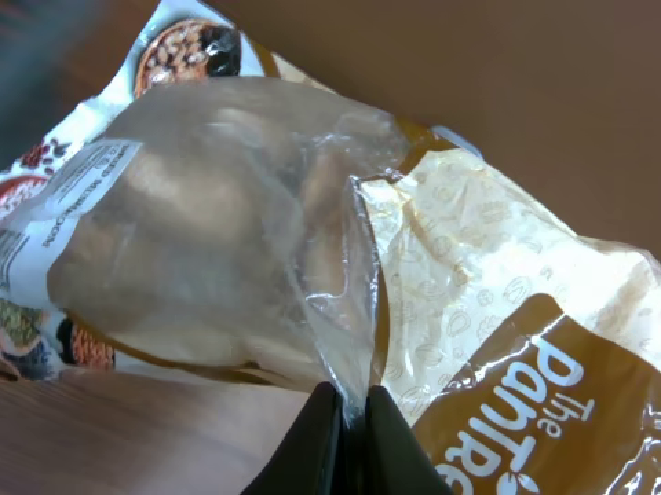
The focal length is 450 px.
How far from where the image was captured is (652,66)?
453 millimetres

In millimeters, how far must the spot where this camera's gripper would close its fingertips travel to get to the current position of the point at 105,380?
389

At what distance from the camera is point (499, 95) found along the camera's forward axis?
543 millimetres

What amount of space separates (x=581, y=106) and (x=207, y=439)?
21.66 inches

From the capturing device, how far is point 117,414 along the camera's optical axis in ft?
1.338

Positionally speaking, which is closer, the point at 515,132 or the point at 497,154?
the point at 515,132

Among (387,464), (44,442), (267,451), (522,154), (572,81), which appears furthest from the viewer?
(522,154)

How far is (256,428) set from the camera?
0.446 metres

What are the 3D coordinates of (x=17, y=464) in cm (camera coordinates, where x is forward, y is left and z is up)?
(37.4, 25.5, -17.7)

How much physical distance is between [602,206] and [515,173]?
13.7 centimetres

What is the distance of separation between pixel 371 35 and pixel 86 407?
1.636ft

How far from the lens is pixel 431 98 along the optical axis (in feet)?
1.918

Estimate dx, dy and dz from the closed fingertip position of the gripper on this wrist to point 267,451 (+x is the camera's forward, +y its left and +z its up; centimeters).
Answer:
(34.8, 6.5, -16.8)

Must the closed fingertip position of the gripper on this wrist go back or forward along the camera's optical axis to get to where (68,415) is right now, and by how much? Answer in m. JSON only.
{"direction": "forward", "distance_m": 0.300}

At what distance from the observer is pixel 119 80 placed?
19.07 inches

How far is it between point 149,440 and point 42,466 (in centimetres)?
8.2

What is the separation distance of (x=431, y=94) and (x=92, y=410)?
0.517 meters

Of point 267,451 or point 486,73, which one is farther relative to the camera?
point 486,73

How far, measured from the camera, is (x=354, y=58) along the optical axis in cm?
57.7

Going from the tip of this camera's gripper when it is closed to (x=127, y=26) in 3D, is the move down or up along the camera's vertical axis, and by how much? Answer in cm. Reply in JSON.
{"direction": "up", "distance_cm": 28.1}

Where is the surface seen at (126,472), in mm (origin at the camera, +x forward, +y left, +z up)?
(398, 179, -198)

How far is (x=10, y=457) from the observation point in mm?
374

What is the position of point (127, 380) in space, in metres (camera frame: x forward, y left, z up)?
(0.419, 0.187, -0.123)

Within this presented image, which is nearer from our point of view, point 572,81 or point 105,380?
point 105,380

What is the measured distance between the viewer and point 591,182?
1.975 ft

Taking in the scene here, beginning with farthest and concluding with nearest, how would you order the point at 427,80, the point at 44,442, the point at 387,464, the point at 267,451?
the point at 427,80 → the point at 267,451 → the point at 44,442 → the point at 387,464

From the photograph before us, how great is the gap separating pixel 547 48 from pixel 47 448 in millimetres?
618
